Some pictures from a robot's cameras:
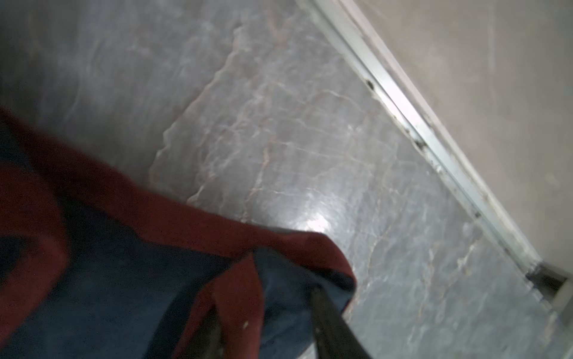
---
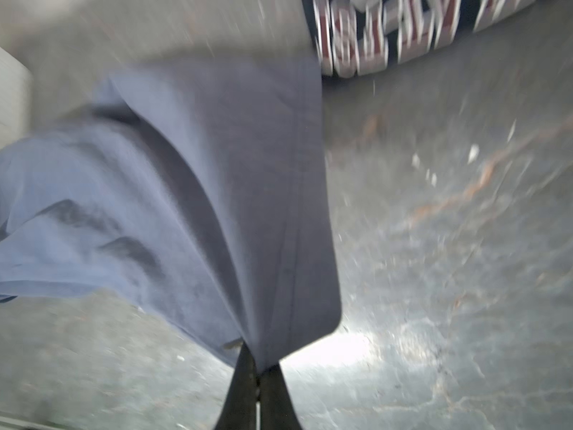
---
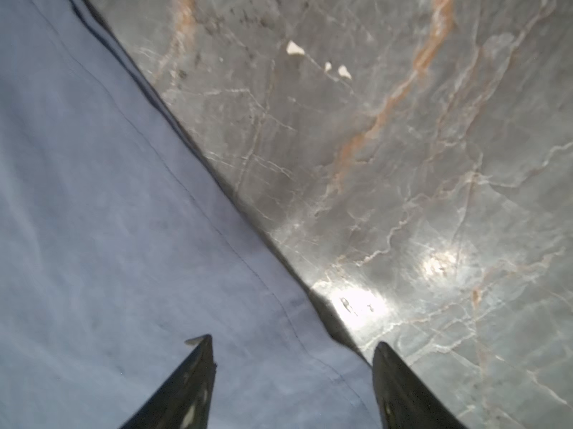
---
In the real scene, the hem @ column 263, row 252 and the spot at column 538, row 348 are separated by 141 millimeters, point to point.
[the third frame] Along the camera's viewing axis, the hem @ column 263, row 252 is 134 millimeters out.
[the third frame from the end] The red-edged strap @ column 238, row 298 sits 78 millimeters from the camera.
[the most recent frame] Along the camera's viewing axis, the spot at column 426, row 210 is 109 millimeters out.
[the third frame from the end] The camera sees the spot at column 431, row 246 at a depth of 138 millimeters.
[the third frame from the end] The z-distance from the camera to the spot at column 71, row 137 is 76 millimeters.
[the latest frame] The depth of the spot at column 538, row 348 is 110 millimeters.
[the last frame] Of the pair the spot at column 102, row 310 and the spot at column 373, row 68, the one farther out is the spot at column 102, row 310.
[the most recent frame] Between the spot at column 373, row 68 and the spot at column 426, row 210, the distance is 64 millimeters.
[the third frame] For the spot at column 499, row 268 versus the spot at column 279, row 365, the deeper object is the spot at column 279, row 365.
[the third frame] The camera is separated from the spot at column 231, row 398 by 163 millimeters.
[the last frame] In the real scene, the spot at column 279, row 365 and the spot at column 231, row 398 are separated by 47 millimeters, point to point.
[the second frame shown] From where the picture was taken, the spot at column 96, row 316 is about 370 millimeters away.
